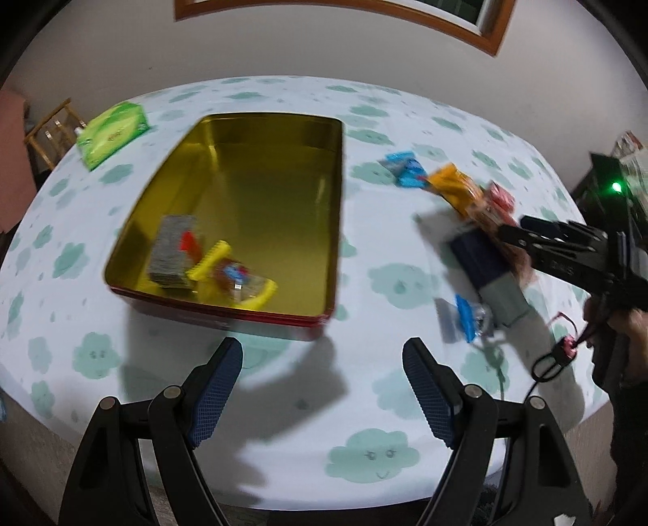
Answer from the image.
Between the point at (323, 274) and the point at (297, 65), the one more in the foreground is the point at (323, 274).
The point at (410, 109) is farther from the camera than the point at (492, 281) by 20.6 centimeters.
Of the pair the point at (486, 403) and the point at (204, 166), the one farther out is the point at (204, 166).
From the lens, the point at (472, 157) is about 34.7 centimeters away.
In the real scene, the point at (472, 157) and the point at (410, 109) are separated by 17.0 centimeters, point to point.
